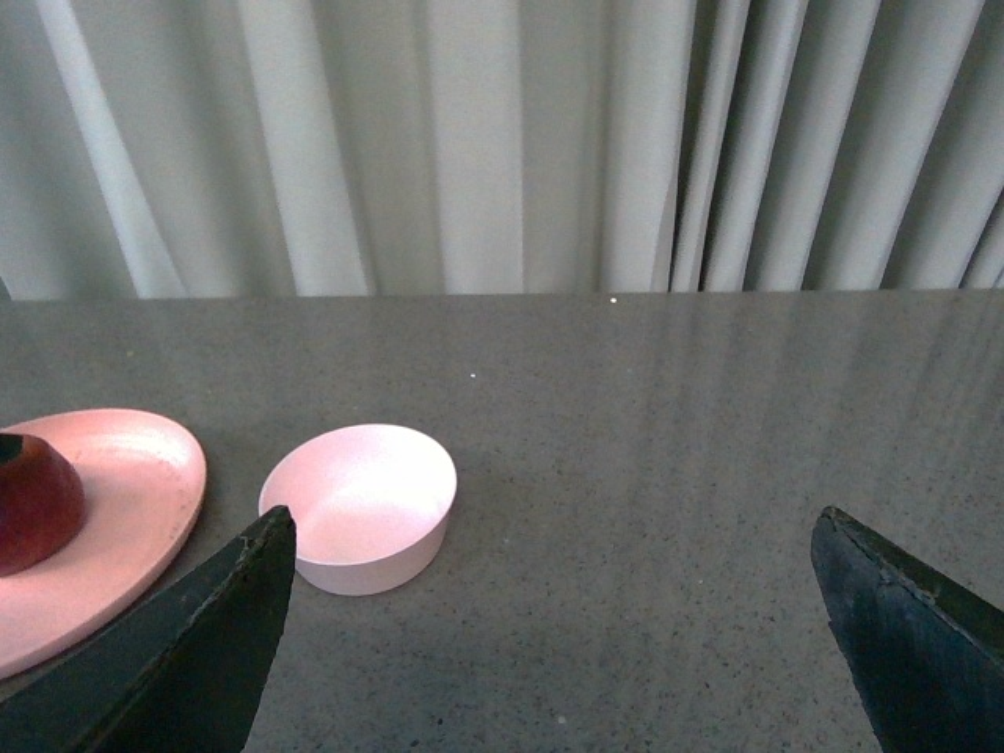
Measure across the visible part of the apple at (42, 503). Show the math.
True size ≈ 7.5 cm
Opposite edges: (42, 440), (42, 559)
Apparent size = 559 - 440 = 119 px
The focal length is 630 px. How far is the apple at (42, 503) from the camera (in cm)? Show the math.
Depth = focal length × true size / apparent size = 630 × 7.5 / 119 = 39.7 cm
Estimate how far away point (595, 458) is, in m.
0.479
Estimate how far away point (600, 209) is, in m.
0.684
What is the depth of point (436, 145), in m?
0.643
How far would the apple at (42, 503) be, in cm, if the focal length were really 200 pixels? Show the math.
Depth = focal length × true size / apparent size = 200 × 7.5 / 119 = 12.6 cm
